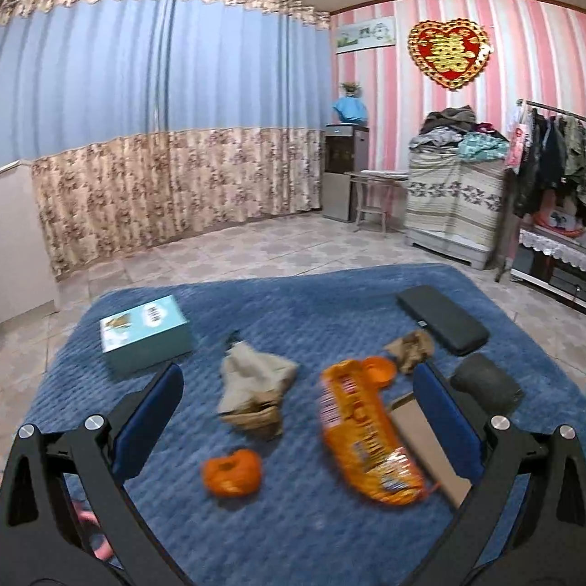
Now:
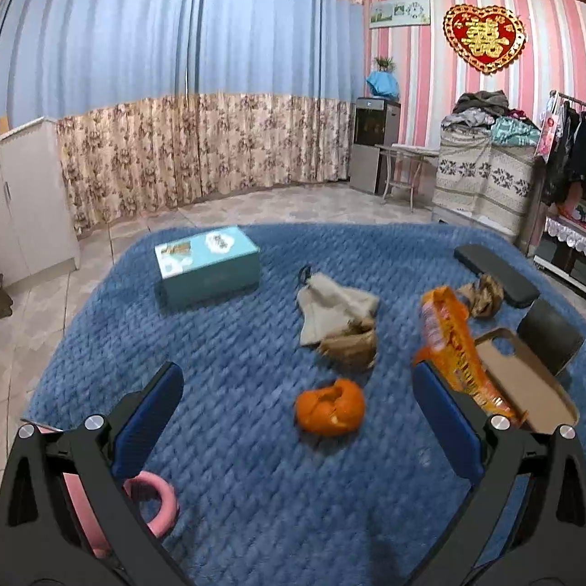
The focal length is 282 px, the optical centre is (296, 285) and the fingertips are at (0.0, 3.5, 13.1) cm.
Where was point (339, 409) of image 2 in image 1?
[234, 477]
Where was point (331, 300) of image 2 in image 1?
[249, 370]
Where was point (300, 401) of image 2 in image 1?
[204, 467]
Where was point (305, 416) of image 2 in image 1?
[207, 480]
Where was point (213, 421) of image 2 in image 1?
[143, 478]
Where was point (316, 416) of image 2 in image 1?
[215, 481]
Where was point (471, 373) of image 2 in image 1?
[379, 442]
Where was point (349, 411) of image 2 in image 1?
[243, 479]
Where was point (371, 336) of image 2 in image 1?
[269, 412]
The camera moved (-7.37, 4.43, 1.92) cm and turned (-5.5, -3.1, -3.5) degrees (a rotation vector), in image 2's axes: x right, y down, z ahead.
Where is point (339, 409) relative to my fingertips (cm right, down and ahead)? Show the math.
In image 1: (234, 477)
Lens distortion: too large to triangulate
Depth by eye: about 16.8 cm
Right of the camera: about 2.8 cm
Down from the camera: about 8.0 cm
Offset = (right, down, depth) - fingertips = (2.8, 8.0, 16.8) - (0.0, 3.5, 13.1) = (2.8, 4.5, 3.7) cm
Would closing now pinch that exact spot? no
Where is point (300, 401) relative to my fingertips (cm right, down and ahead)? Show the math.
In image 1: (204, 467)
Lens distortion: too large to triangulate
Depth by eye: about 18.0 cm
Right of the camera: about 0.3 cm
Down from the camera: about 7.9 cm
Offset = (right, down, depth) - fingertips = (0.3, 7.9, 18.0) - (0.0, 3.5, 13.1) = (0.3, 4.4, 4.9) cm
Would closing now pinch that exact spot? no
